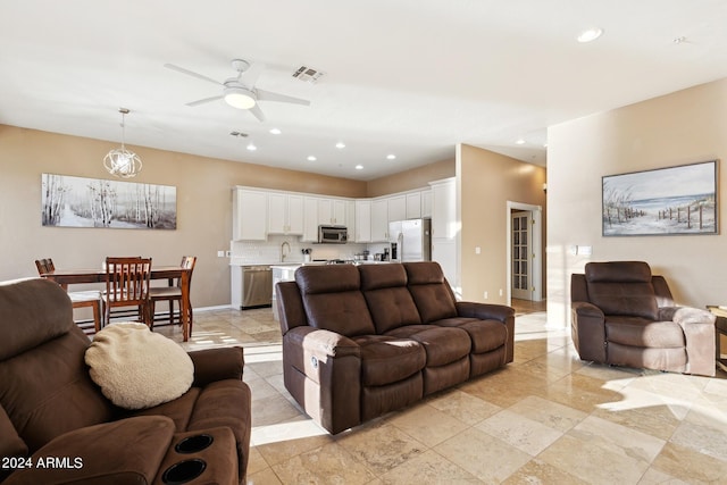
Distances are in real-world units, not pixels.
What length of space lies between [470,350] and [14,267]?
6.05 metres

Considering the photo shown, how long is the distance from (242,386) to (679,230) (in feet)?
15.0

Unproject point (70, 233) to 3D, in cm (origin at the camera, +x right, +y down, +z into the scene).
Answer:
(-438, -14, 499)

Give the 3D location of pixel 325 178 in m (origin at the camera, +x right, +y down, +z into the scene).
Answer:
(-0.90, -1.50, 7.87)

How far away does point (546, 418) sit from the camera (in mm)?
2246

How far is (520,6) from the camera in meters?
2.40

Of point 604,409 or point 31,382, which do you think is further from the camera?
point 604,409

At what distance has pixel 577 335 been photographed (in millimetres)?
3311

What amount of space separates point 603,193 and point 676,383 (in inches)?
91.0

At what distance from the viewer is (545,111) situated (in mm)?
4234

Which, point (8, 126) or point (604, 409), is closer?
point (604, 409)

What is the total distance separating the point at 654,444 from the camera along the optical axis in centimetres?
193

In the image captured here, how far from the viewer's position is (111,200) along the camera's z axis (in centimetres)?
529

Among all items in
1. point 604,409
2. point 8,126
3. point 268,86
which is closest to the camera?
point 604,409

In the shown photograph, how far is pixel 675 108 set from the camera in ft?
12.1

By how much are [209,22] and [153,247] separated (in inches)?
168

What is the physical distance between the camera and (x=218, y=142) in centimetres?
539

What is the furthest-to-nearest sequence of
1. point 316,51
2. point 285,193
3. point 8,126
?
1. point 285,193
2. point 8,126
3. point 316,51

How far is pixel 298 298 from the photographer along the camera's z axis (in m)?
2.67

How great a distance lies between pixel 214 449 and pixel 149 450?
0.61ft

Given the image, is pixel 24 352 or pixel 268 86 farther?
pixel 268 86

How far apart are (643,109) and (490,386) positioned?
3718 mm

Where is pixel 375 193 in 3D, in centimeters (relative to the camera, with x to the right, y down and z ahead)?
(30, -122, 832)
